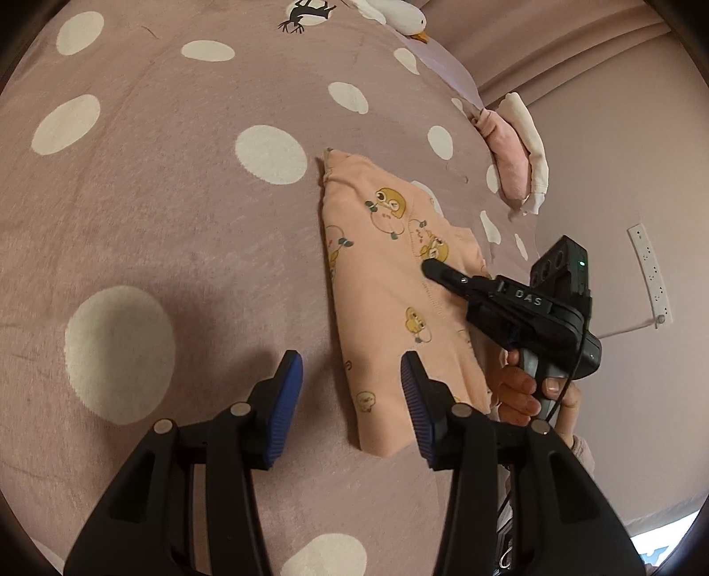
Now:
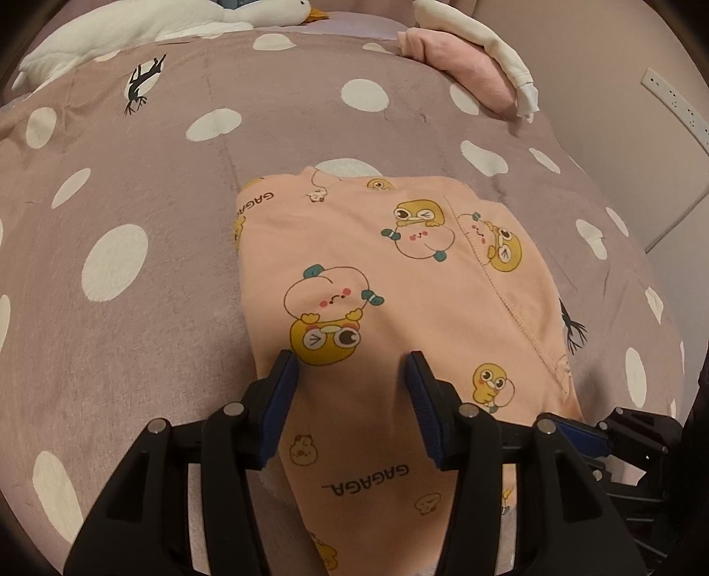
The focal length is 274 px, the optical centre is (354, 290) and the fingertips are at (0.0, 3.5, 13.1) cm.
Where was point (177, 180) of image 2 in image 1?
[326, 127]
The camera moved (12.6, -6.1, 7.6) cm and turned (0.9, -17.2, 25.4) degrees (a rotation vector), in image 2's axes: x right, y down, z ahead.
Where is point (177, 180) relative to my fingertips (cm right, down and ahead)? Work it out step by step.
In image 1: (326, 127)
Lens distortion: too large to triangulate
Depth by eye ~ 18.3 cm
Right of the camera ~ -15.0 cm
Down from the camera ~ -9.3 cm
Offset = (right, down, depth) - fingertips = (-15.0, -9.3, 18.3) - (0.0, 3.5, 13.1) = (-15.0, -12.8, 5.2) cm
Is that point where the fingertips would close? no
